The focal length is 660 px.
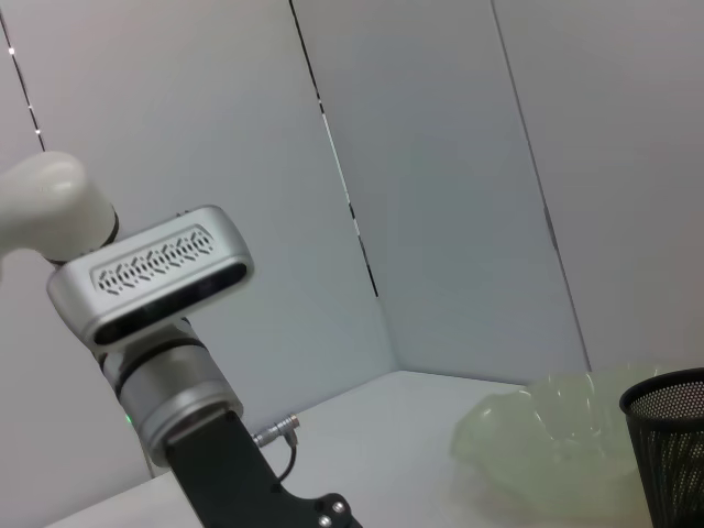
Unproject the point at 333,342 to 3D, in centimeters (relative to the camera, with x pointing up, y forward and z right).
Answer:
(-12.1, 104.5, -4.0)

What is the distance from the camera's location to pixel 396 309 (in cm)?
103.9

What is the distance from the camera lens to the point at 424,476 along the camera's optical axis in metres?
0.659

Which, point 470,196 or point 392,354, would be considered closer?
point 470,196

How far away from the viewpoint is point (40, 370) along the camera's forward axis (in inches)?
34.28

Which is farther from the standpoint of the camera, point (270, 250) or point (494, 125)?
point (270, 250)

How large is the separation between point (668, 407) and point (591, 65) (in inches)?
12.97

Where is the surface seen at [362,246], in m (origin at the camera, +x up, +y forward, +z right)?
(0.030, 1.070, 0.005)

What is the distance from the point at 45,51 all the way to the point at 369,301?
1.905 feet

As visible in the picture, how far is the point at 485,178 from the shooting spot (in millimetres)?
780

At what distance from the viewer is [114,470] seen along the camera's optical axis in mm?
904

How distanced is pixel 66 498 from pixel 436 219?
606mm

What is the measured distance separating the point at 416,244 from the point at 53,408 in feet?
1.738

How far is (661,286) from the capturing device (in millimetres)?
623

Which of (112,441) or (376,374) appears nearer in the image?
(112,441)

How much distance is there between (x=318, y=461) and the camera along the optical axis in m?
0.787

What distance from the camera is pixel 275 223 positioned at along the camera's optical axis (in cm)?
101.0

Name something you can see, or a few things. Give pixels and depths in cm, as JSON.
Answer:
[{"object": "plate", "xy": [550, 430], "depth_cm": 63.5}, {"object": "holder", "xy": [671, 440], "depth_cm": 37.0}]
